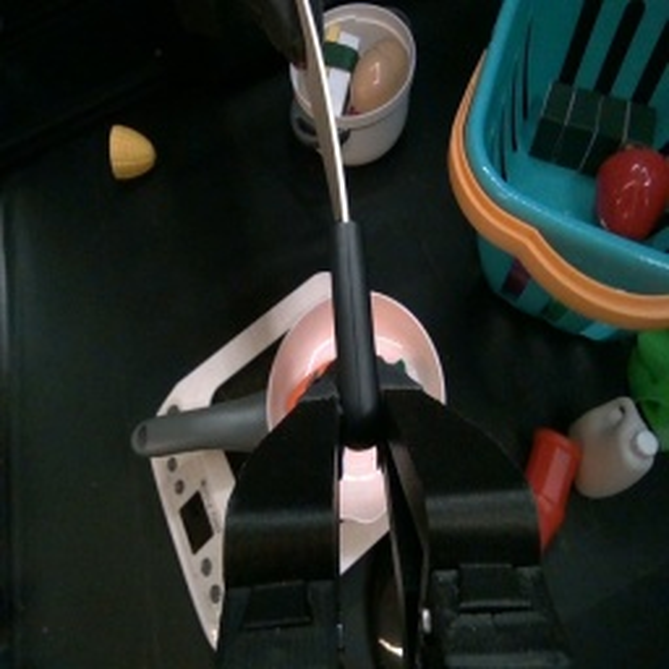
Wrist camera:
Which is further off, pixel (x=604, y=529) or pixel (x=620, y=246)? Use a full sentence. Of the two, pixel (x=604, y=529) and pixel (x=620, y=246), the farther is pixel (x=604, y=529).
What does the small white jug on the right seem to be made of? It seems to be made of plastic.
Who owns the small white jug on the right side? I can't tell from the photo.
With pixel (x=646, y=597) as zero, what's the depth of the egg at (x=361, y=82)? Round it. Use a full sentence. The offset in depth of the egg at (x=361, y=82) relative to pixel (x=646, y=597) is 10 cm.
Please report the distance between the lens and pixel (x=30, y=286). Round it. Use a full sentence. From the viewpoint of this photo, pixel (x=30, y=286) is 38 cm away.
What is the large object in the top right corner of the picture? It is a teal basket with an orange handle.
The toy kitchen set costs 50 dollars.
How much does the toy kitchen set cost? 50 dollars.
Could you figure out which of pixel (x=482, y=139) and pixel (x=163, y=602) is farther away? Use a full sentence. Of pixel (x=482, y=139) and pixel (x=163, y=602), the camera is farther from pixel (x=163, y=602).
